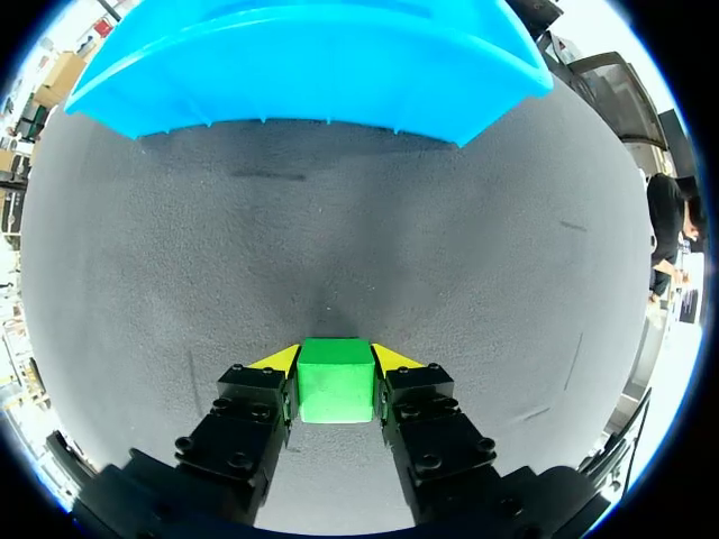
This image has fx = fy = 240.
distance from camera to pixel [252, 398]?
The range from the camera to pixel [252, 398] is 6.3 centimetres.
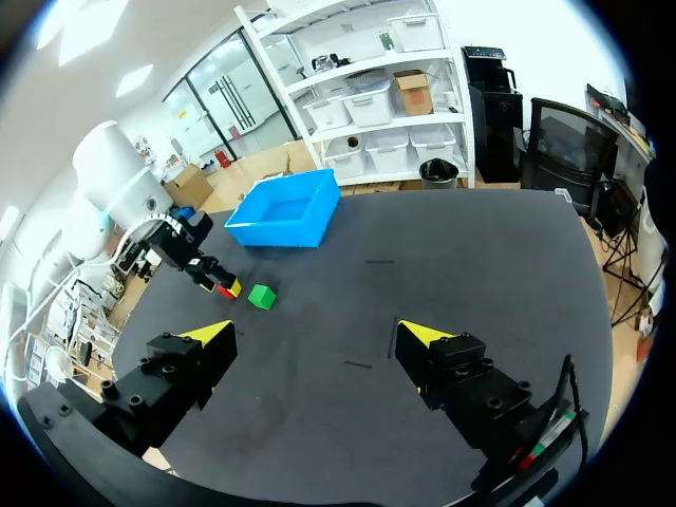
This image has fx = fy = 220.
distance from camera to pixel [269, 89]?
The range from the camera to pixel [269, 89] is 278.6 centimetres.
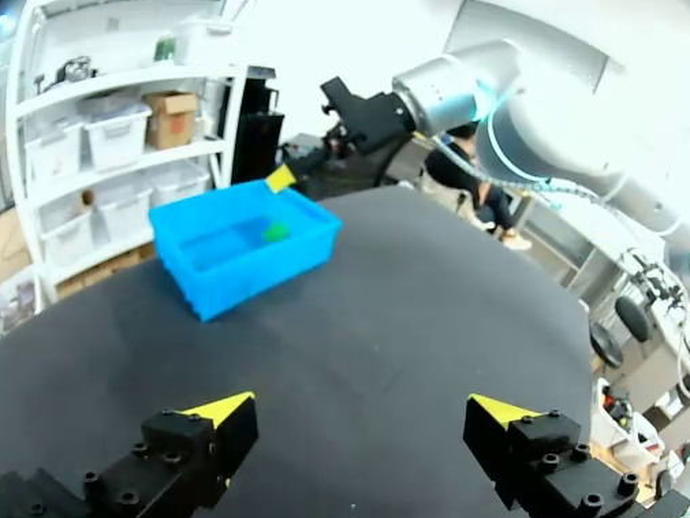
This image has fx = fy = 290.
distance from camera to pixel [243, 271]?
The range from the camera to pixel [243, 271] is 30.9 centimetres.
